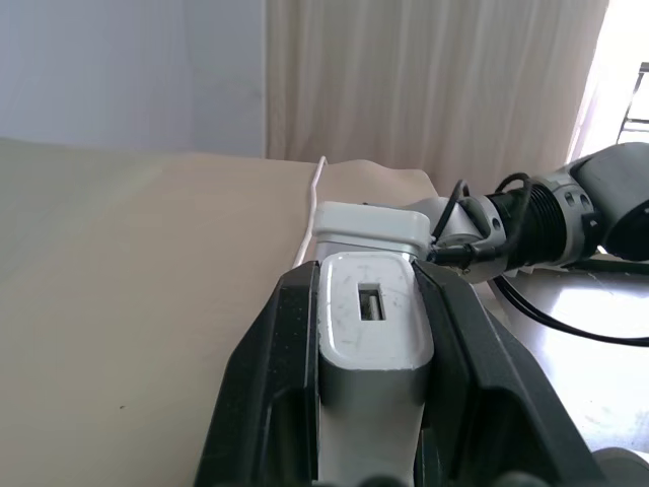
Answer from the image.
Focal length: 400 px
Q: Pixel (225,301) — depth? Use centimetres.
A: 31.4
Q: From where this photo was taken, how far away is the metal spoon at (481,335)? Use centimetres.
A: can't see any metal spoon
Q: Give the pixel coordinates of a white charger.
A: (370,325)
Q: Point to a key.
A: not in frame
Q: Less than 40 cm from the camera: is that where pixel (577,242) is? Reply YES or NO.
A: YES
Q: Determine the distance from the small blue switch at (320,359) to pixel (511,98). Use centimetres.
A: not found
